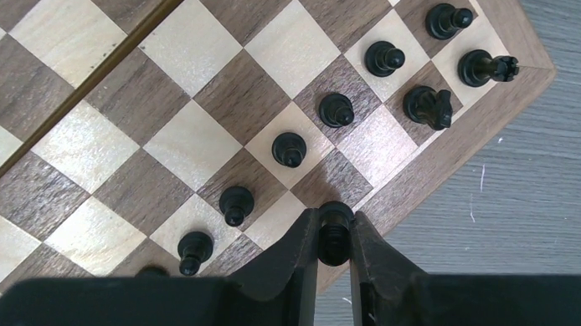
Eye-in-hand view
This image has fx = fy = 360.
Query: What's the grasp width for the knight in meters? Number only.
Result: 0.017
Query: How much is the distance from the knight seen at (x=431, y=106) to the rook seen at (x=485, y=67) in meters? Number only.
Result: 0.031
